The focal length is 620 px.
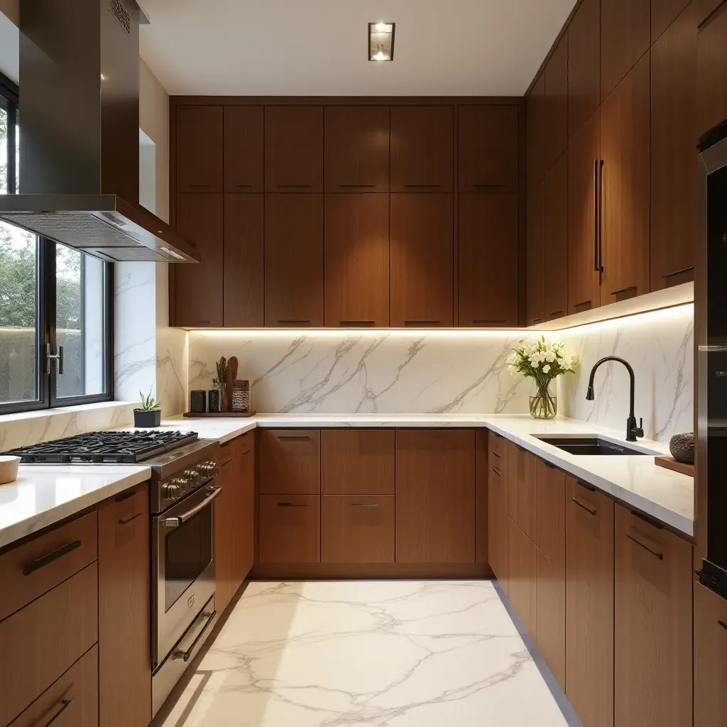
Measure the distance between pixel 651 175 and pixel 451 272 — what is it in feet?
6.26

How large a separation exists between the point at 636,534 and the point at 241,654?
1868mm

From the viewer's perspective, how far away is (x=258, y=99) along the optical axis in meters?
3.84

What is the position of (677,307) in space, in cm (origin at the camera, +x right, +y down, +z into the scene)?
(125, -22, 245)

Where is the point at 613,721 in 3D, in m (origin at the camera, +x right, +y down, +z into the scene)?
(0.68, 0.98, 1.68)

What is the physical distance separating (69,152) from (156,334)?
4.79 feet

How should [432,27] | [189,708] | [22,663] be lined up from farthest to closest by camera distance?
1. [432,27]
2. [189,708]
3. [22,663]

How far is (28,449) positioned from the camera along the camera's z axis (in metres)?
2.22

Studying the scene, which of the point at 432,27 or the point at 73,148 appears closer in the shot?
the point at 73,148

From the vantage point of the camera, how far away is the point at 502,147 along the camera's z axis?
3846 millimetres

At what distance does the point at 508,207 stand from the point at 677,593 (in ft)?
9.53

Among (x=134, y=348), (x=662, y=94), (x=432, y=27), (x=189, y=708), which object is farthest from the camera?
(x=134, y=348)

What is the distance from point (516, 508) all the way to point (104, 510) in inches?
74.3

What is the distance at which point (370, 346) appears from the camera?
4.18 m

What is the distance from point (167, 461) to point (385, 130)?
262 centimetres

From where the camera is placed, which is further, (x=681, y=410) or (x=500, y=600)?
(x=500, y=600)

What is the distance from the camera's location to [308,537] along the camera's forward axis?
11.8 ft

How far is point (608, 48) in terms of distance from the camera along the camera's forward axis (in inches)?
92.9

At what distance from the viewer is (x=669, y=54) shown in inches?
72.7

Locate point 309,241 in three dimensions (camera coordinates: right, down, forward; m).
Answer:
(-0.34, -0.76, 3.85)

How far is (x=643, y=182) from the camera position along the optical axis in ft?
6.67

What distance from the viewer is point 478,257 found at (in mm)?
3848

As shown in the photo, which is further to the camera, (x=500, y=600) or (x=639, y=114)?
(x=500, y=600)
